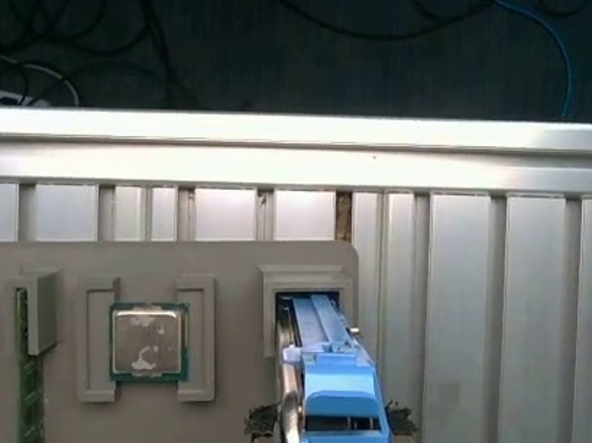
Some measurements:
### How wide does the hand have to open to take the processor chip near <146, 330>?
3.5 centimeters

